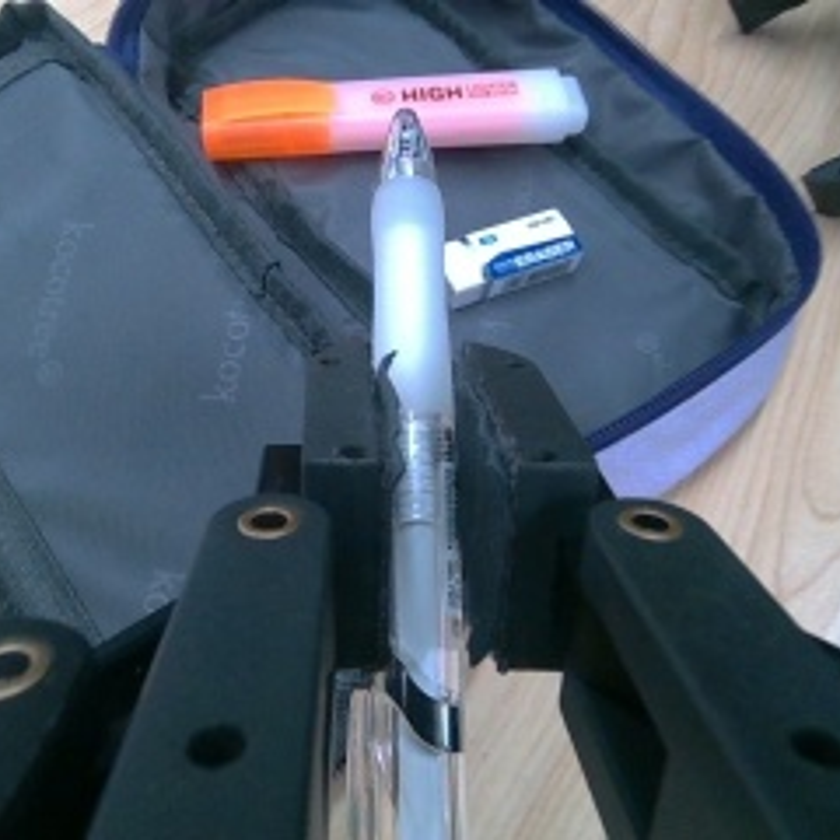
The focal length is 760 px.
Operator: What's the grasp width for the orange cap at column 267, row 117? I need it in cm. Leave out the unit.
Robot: 2.4
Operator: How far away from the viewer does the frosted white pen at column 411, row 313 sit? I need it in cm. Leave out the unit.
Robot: 11.2
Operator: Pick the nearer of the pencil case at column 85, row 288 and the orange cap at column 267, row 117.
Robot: pencil case
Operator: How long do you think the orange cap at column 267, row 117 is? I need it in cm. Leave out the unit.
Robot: 3.8
